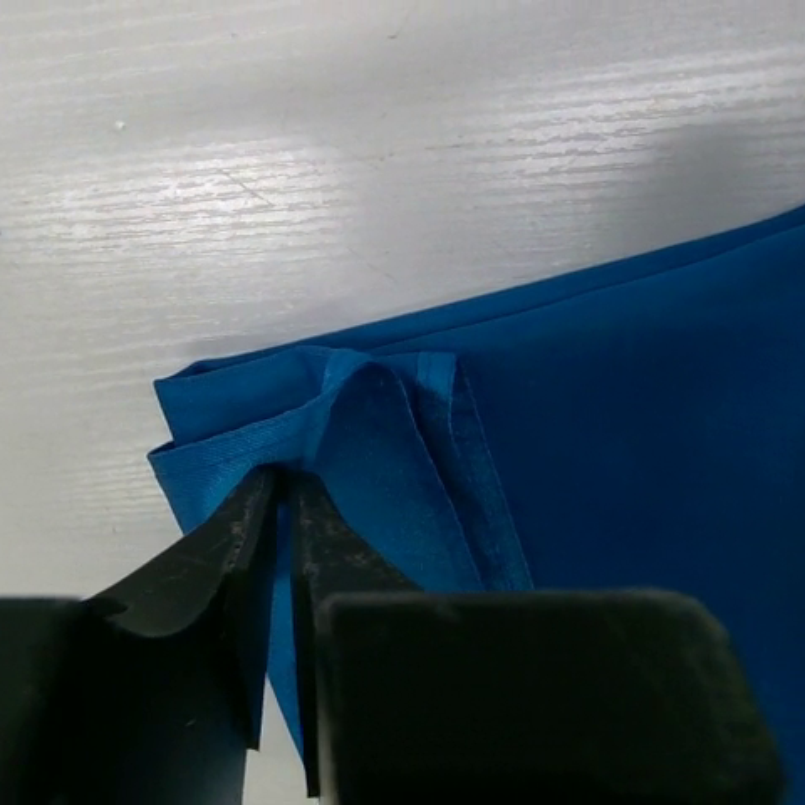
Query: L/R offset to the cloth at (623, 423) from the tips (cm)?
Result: Right: 8.2 cm.
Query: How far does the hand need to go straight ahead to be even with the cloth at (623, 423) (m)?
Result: About 0.015 m.
